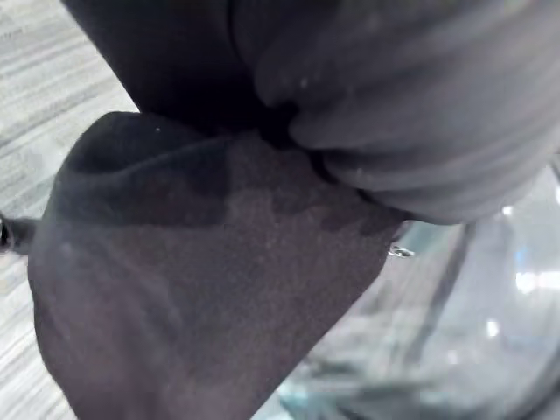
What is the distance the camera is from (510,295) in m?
0.173

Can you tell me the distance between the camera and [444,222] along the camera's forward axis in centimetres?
8.1

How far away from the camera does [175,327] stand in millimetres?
63

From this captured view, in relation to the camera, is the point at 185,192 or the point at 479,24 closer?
the point at 479,24

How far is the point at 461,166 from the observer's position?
0.198 ft

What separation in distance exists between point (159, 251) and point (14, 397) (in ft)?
2.152

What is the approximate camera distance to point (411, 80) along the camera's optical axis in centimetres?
4.5

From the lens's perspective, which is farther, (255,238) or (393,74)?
(255,238)

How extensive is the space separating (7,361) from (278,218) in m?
0.664

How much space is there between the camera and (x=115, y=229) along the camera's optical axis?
0.064m

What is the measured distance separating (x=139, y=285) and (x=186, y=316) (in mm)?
13

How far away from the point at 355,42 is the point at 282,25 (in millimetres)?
14

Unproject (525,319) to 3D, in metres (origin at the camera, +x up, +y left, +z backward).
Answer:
(-0.065, -0.152, -0.169)

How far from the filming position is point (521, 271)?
174mm

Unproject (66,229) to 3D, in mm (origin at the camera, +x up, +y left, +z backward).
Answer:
(-3, 54, -64)

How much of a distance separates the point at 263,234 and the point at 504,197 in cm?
6.3

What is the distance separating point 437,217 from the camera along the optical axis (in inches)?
3.06

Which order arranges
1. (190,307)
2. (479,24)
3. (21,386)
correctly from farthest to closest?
1. (21,386)
2. (190,307)
3. (479,24)

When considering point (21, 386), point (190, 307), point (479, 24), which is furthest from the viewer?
point (21, 386)

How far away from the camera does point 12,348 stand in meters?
0.455

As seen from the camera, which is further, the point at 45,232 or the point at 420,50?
the point at 45,232

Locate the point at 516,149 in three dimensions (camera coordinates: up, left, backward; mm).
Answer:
(15, -50, -58)

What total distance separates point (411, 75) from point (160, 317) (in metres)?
0.072
